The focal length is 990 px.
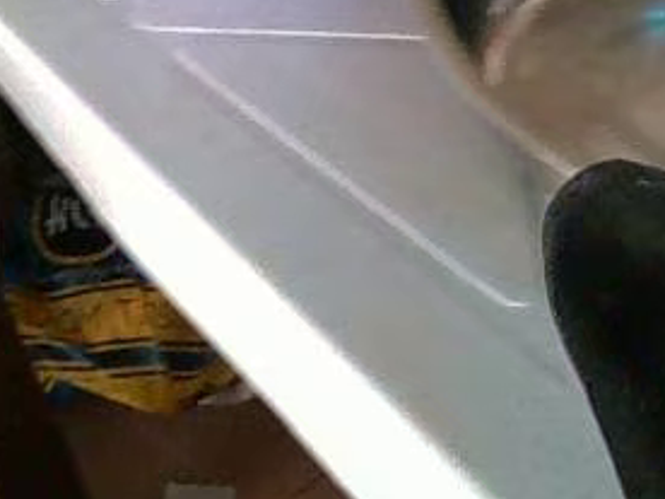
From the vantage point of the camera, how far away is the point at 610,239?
9.3 centimetres

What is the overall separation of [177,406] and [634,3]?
70.3 cm

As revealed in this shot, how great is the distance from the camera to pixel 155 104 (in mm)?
243

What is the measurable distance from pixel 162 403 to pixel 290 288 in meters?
0.720

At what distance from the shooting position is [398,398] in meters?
0.171

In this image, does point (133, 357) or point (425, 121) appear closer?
point (425, 121)

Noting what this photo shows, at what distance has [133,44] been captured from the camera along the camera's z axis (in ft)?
0.873

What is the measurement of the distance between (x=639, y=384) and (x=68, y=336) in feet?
2.723

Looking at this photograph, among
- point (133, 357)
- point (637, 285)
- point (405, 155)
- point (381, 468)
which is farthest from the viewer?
point (133, 357)

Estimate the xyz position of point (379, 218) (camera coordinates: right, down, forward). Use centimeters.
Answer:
(0.9, -0.7, 20.4)

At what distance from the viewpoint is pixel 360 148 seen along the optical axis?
0.221 meters

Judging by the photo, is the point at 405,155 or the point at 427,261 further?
the point at 405,155

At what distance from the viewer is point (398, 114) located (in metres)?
0.229

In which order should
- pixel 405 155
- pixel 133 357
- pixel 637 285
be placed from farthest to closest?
1. pixel 133 357
2. pixel 405 155
3. pixel 637 285

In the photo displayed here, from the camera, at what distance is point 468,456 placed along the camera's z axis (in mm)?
161

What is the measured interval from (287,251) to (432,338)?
0.037 m

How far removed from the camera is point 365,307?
186mm

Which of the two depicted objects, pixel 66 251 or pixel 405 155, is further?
pixel 66 251

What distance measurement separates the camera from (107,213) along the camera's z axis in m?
0.261

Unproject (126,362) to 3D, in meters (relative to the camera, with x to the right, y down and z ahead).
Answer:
(-0.183, 0.100, 0.871)

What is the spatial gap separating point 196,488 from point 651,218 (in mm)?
921

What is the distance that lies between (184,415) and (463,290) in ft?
2.845

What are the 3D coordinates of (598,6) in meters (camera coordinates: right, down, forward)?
(0.066, -0.061, 0.251)
